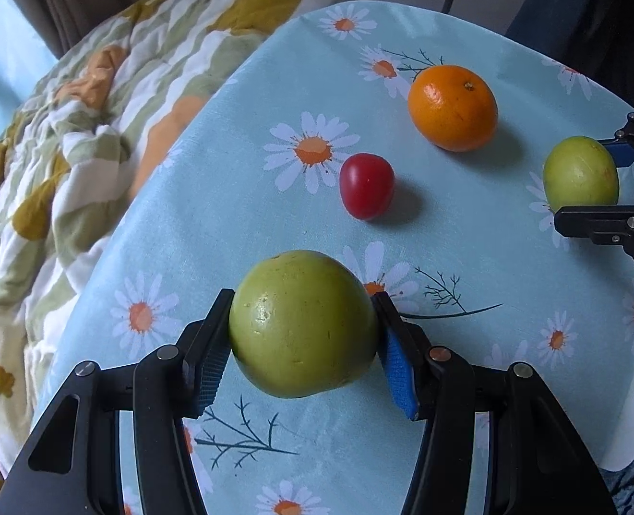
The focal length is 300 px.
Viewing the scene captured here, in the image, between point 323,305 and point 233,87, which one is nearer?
point 323,305

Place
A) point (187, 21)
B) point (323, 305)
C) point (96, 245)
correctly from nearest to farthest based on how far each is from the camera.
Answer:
point (323, 305) → point (96, 245) → point (187, 21)

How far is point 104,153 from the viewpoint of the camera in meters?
0.36

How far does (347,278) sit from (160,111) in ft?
1.64

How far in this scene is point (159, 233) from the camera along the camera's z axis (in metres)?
0.17

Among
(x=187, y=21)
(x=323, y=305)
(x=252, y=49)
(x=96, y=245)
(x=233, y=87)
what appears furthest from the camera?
(x=187, y=21)

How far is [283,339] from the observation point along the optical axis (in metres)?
0.09

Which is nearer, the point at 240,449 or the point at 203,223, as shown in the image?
the point at 240,449

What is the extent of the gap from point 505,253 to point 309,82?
0.18 meters

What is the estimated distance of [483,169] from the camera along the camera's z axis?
0.17 meters

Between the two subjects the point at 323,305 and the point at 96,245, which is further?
the point at 96,245

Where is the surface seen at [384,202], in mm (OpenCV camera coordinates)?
(35, -28, 146)

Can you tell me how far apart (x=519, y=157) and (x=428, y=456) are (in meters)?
0.20

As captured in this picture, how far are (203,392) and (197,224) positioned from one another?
0.12 m

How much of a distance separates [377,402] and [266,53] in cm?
26.9

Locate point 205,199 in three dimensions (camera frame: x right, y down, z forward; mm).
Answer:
(-69, -35, 171)

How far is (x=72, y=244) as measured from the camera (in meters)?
0.28

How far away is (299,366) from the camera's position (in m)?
0.09

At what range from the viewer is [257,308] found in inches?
3.59

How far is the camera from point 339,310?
91 millimetres

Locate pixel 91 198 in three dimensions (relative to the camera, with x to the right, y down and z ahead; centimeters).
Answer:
(-32.3, -7.5, 32.4)

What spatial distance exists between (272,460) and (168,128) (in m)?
0.45

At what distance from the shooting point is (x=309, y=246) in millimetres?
156
